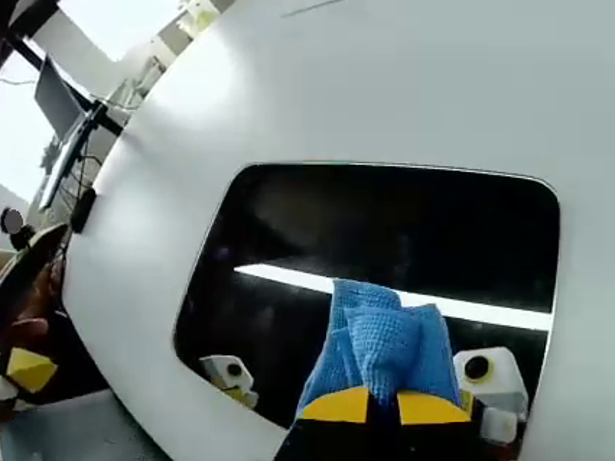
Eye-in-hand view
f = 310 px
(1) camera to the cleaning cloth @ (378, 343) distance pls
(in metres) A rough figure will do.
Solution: That's 0.10 m.
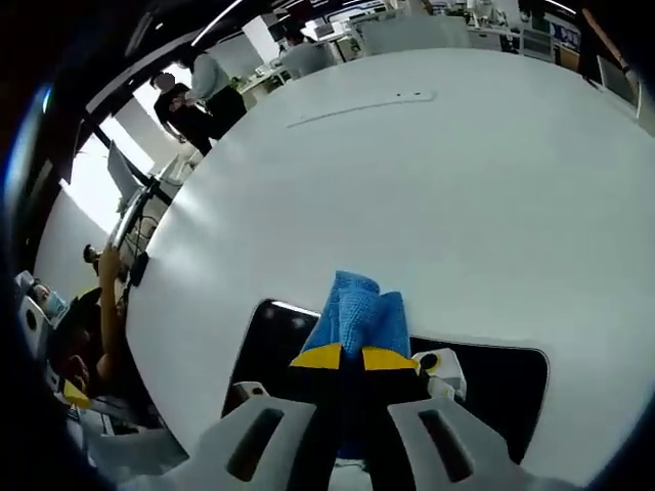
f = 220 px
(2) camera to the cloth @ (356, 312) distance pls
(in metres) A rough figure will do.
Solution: That's 0.11 m.
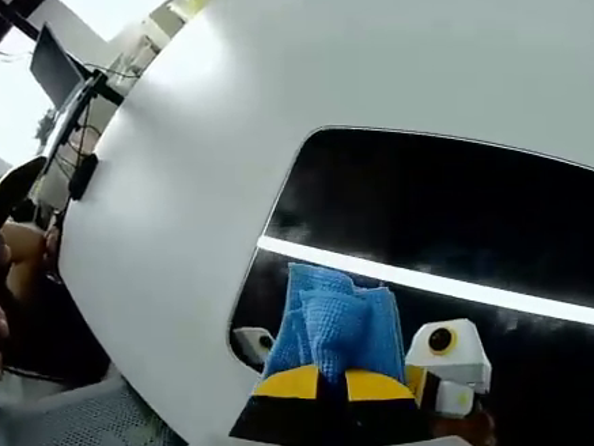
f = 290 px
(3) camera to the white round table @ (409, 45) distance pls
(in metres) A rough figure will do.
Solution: That's 0.19 m.
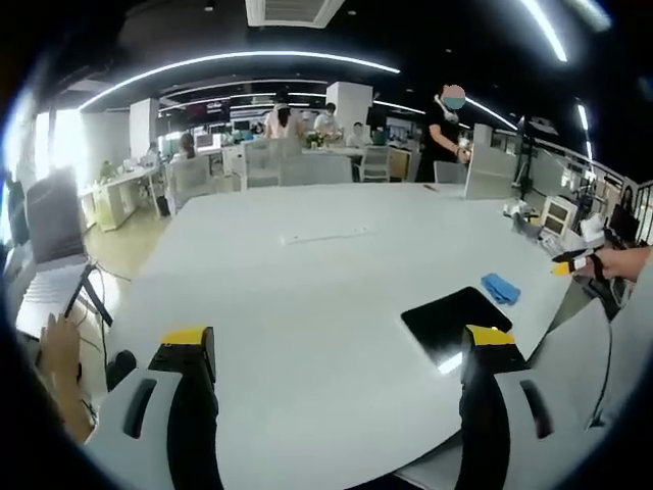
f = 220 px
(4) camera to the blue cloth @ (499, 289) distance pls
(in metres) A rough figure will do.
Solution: That's 0.44 m.
